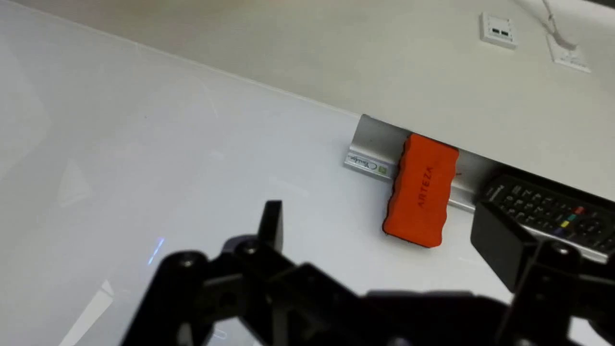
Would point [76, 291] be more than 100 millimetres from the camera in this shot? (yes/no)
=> Yes.
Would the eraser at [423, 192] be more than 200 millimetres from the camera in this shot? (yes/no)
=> Yes.
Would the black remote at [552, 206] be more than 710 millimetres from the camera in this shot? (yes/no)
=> No.
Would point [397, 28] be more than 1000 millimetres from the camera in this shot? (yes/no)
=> No.
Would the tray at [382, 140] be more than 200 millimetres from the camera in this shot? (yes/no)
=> Yes.
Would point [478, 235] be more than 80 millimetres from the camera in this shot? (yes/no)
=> Yes.
